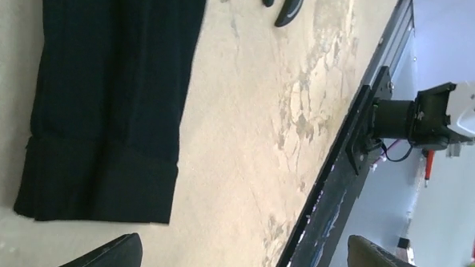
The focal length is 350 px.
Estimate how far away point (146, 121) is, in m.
0.20
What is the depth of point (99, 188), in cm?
18.6
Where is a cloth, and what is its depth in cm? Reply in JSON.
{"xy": [119, 34], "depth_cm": 18.6}
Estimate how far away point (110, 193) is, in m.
0.19
